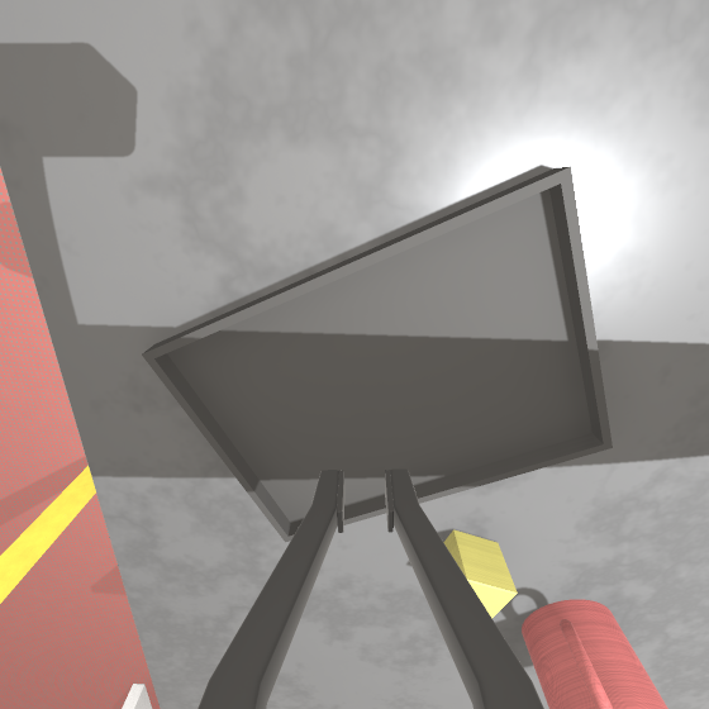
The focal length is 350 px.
How big is the depth gap between the block at 483,569 and the tray at 407,362? Looks like 0.044 m.
How big is the depth gap between the mug at 602,652 and pixel 157,291? Looks like 0.083 m.
How big is the depth gap between pixel 358,474 and pixel 504,270? Looks like 0.065 m.
